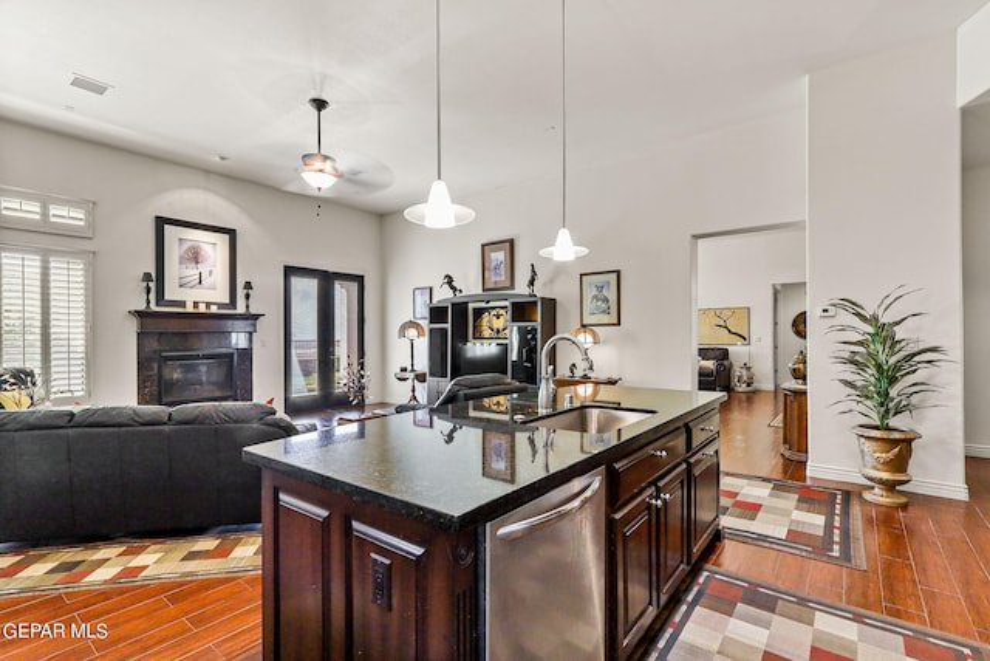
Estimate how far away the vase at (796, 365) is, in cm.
519.9
